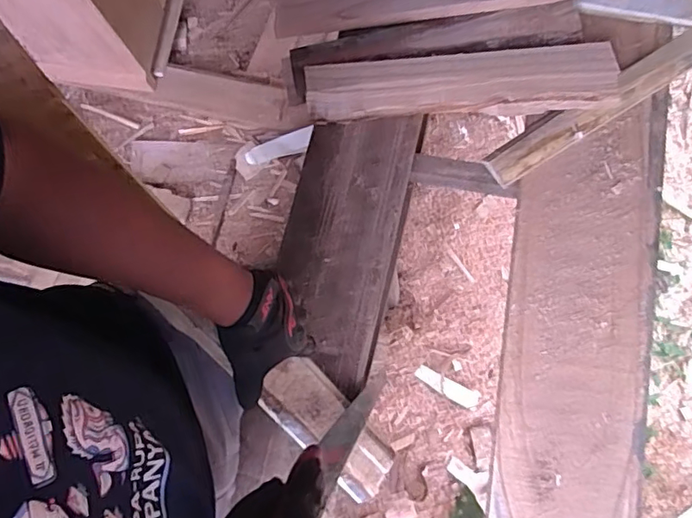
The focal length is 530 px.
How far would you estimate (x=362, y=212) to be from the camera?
736 mm

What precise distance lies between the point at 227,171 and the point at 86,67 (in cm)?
42.5

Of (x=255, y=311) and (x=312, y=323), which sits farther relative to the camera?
(x=312, y=323)

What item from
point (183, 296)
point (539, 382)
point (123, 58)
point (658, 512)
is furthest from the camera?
point (658, 512)

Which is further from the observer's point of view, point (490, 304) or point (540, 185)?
point (490, 304)

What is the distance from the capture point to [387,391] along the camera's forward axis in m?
1.369

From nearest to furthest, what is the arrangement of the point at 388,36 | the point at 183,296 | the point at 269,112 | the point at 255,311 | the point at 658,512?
the point at 183,296 → the point at 255,311 → the point at 388,36 → the point at 269,112 → the point at 658,512

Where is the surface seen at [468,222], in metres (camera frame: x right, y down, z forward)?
(0.334, -0.100, 1.436)

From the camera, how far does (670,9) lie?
735mm

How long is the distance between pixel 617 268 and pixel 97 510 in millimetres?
658

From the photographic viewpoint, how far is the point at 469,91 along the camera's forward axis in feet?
2.355

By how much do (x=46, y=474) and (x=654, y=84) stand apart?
2.710ft

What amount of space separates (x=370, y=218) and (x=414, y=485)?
959 mm

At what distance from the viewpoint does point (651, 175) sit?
74.3 centimetres

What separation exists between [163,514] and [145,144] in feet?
4.268

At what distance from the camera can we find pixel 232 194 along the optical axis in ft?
4.732

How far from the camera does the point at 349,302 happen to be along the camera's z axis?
2.350 ft

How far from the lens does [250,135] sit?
1.463 m

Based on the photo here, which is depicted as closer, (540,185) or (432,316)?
(540,185)

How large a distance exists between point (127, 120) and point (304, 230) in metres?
0.984

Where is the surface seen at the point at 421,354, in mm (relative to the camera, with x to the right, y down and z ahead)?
(200, 252, 1385)

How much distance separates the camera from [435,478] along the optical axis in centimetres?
144.1

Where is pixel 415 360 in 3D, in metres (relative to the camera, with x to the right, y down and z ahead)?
(0.184, 0.266, 1.379)
